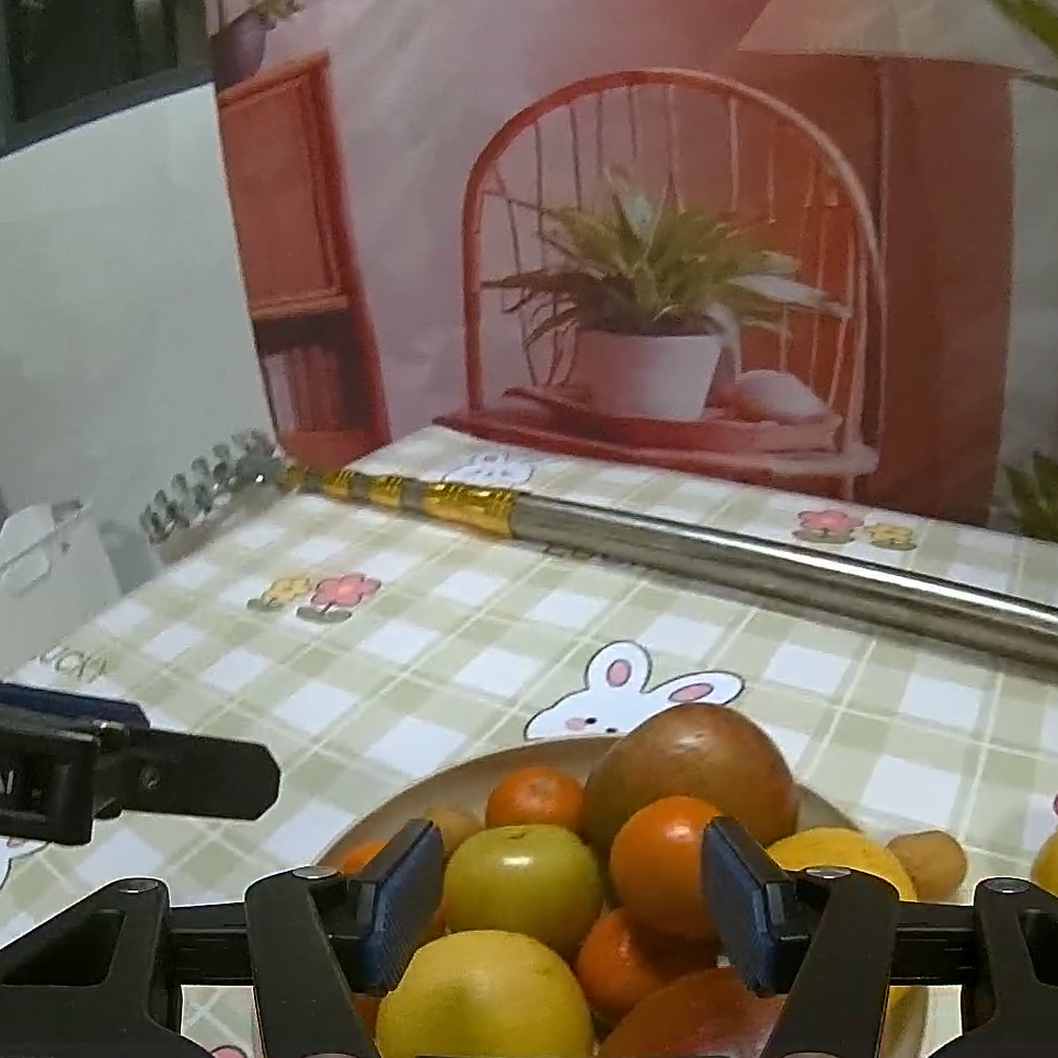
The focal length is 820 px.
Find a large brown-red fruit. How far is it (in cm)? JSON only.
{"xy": [688, 766], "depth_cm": 24.7}
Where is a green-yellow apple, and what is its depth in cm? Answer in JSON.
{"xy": [520, 881], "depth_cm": 22.7}
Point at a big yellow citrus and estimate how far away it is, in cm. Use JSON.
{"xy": [485, 996], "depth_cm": 18.3}
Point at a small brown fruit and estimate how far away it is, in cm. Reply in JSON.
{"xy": [929, 859], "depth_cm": 24.7}
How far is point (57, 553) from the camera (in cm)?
111.4
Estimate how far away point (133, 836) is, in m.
0.330
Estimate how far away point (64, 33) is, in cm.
108.6
